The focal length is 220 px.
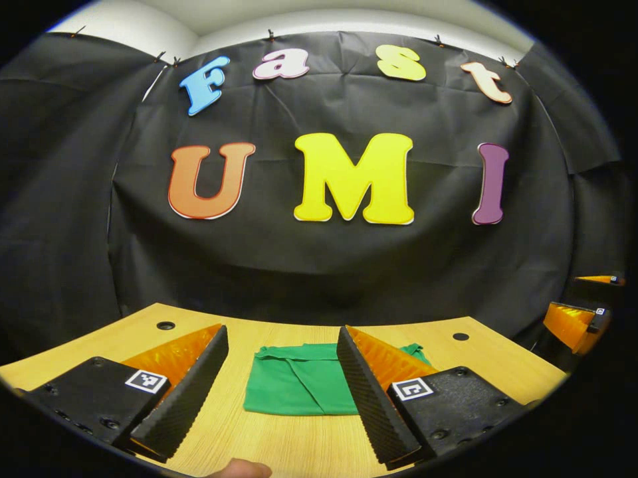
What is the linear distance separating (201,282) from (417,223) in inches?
27.75

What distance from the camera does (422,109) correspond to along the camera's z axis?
1.827 feet

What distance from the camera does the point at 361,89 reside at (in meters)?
0.567

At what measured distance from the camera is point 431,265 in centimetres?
60.8

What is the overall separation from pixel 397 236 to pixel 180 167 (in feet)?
2.457

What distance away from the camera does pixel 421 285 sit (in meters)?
0.608

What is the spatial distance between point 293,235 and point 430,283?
0.471 meters

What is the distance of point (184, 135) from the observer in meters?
0.591

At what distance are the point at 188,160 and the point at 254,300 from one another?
57.8 centimetres

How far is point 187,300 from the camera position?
592 millimetres

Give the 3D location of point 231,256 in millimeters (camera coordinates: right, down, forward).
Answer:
(-253, 58, 578)

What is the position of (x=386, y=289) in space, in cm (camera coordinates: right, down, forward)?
(20.6, 17.2, 60.4)

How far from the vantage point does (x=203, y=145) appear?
1.948 ft

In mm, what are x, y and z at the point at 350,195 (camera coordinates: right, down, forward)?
(92, -140, 590)

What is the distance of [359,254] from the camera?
591 mm

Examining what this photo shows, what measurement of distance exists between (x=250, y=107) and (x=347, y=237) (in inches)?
24.40

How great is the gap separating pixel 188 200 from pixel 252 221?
9.32 inches

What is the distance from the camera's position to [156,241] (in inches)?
23.00
